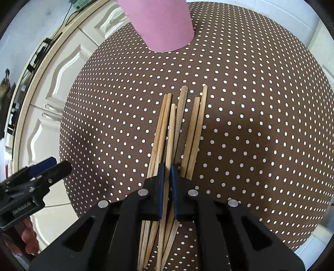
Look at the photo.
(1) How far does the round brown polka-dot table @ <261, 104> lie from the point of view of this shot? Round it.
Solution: Somewhere near 4 in.
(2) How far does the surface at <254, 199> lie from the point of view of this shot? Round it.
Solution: Somewhere near 3 in.
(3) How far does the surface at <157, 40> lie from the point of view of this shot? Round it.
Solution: Somewhere near 5 in.
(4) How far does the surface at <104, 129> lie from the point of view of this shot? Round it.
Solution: Somewhere near 6 in.
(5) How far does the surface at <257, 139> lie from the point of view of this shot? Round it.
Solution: Somewhere near 4 in.
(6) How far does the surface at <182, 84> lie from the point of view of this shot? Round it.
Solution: Somewhere near 5 in.
